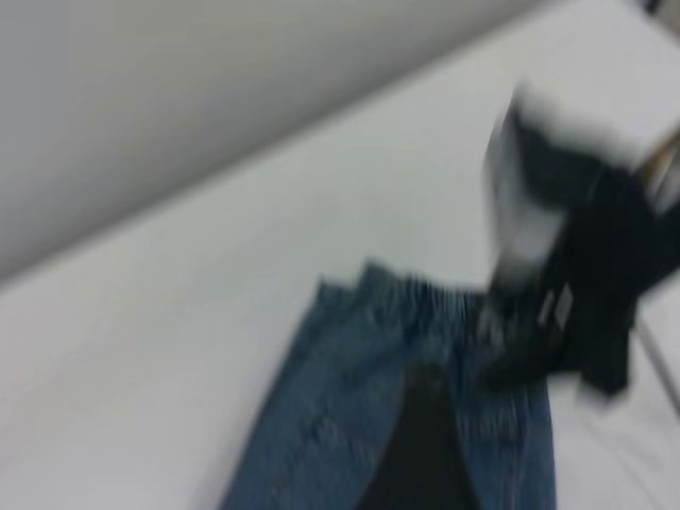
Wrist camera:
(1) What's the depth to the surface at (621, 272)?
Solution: 13.5in
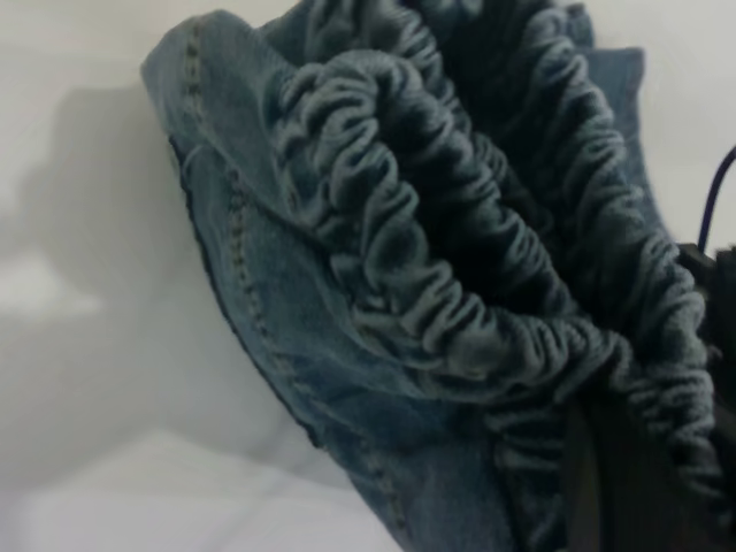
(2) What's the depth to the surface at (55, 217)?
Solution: 12.4in
